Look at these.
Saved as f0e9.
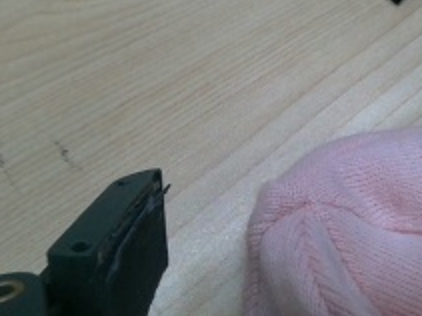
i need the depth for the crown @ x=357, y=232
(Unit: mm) 148 mm.
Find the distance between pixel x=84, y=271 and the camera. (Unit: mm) The camera is 70 mm from pixel x=84, y=271.
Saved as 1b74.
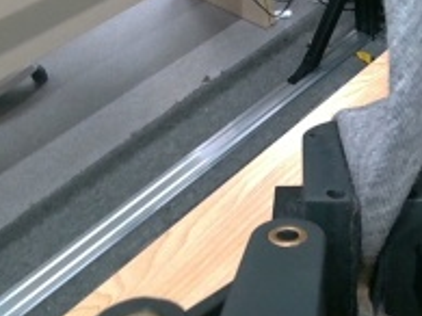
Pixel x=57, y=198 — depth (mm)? It's about 1396 mm away.
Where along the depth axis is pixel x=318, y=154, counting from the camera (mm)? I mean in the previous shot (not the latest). It's 165 mm away.
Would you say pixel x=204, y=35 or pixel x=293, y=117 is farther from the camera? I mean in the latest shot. The farther one is pixel x=204, y=35.
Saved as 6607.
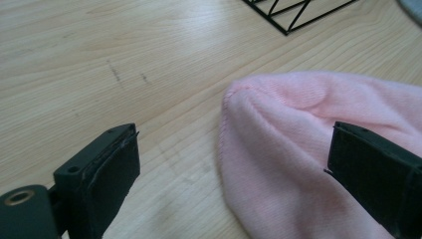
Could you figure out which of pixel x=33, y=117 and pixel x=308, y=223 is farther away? Pixel x=33, y=117 is the more distant one.
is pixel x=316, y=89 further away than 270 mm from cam No.
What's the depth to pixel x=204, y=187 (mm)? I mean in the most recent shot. About 152 mm from the camera.
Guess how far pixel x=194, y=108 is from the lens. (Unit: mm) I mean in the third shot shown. Pixel x=194, y=108 sits about 184 mm away.
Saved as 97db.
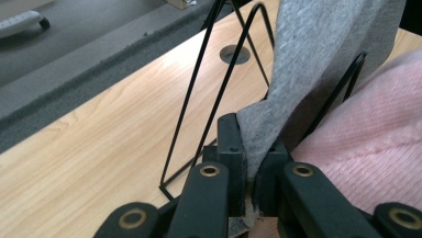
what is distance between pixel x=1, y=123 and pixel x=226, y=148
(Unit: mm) I get 1345 mm.
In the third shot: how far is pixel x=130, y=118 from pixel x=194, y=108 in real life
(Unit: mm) I get 53 mm.
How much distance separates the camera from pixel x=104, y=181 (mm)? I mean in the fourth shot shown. Its depth is about 268 mm.
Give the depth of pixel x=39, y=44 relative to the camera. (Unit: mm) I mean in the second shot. 1279 mm, roughly.
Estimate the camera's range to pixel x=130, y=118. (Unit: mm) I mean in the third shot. I'd say 175 mm.
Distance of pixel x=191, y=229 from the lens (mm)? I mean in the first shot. 162 mm from the camera.
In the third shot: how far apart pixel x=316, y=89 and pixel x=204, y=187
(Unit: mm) 118 mm
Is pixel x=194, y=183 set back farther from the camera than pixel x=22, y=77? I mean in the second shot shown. No.
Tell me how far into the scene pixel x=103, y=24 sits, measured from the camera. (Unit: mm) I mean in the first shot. 197 mm, roughly.
